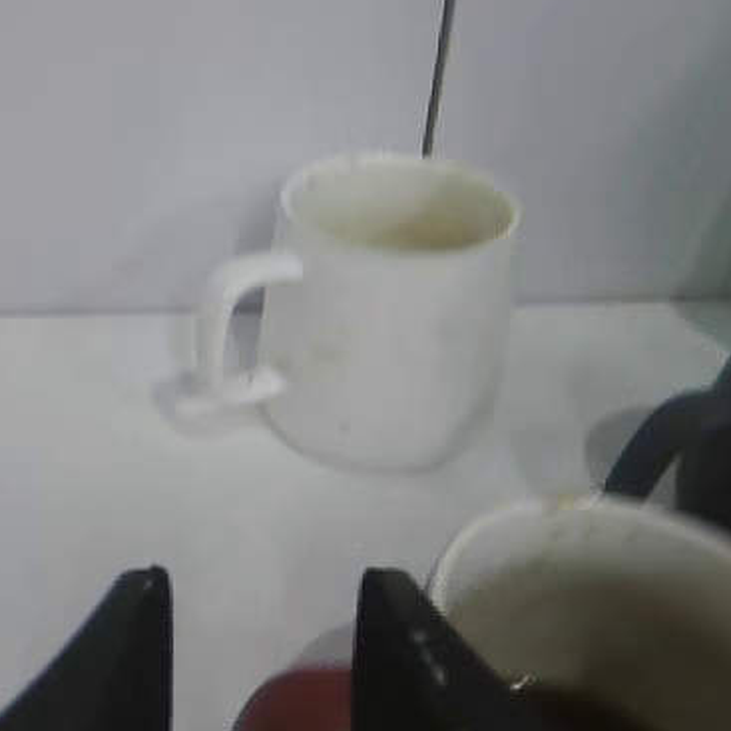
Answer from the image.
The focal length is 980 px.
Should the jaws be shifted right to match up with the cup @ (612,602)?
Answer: yes
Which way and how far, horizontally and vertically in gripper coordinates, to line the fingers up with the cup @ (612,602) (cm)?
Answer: The alignment correction needed for the cup @ (612,602) in the end effector's frame is 8 centimeters to the right and 5 centimeters down.
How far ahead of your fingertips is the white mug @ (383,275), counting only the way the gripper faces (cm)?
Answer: The forward offset of the white mug @ (383,275) from the gripper's fingertips along the approach axis is 20 centimeters.
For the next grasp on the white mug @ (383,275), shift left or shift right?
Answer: In this image, the white mug @ (383,275) sits on the gripper's right.
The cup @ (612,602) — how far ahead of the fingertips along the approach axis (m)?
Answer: In the pointing direction, the distance still to close between the jaws and the cup @ (612,602) is 0.10 meters.
